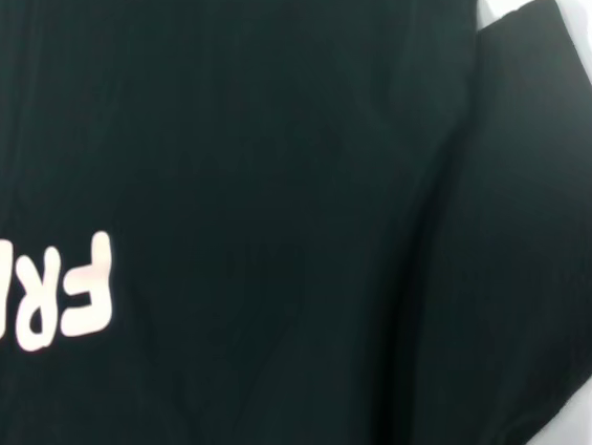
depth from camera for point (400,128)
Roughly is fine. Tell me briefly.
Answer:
Approximately 23 centimetres.
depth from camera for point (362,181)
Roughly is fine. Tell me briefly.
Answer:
Approximately 23 centimetres.
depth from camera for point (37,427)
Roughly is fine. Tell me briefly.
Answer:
Approximately 30 centimetres.
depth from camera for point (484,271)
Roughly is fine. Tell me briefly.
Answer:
Approximately 20 centimetres.
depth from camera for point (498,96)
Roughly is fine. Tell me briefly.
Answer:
Approximately 21 centimetres.
